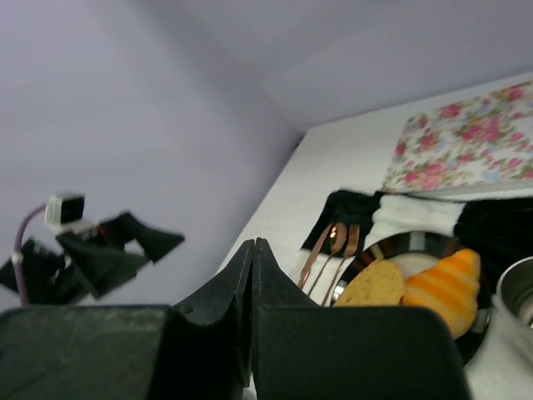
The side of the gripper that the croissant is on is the right.
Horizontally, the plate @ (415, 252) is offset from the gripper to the right.
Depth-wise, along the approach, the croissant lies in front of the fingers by 77mm.
